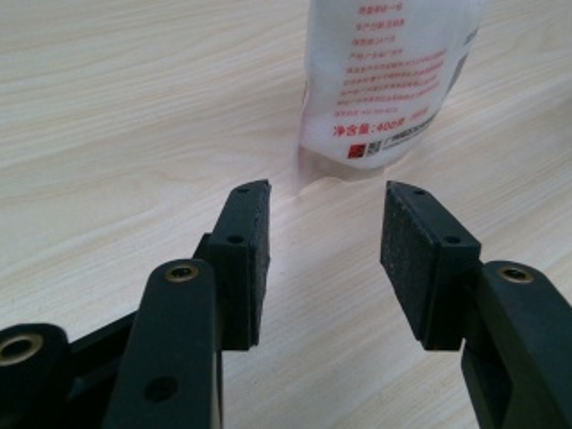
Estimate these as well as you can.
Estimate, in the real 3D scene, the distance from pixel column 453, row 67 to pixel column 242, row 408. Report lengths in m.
0.177

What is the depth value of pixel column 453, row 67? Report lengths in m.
0.184

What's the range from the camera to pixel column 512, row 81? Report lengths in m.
0.282

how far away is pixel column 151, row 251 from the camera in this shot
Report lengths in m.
0.175

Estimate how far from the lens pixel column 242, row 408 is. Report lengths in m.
0.138

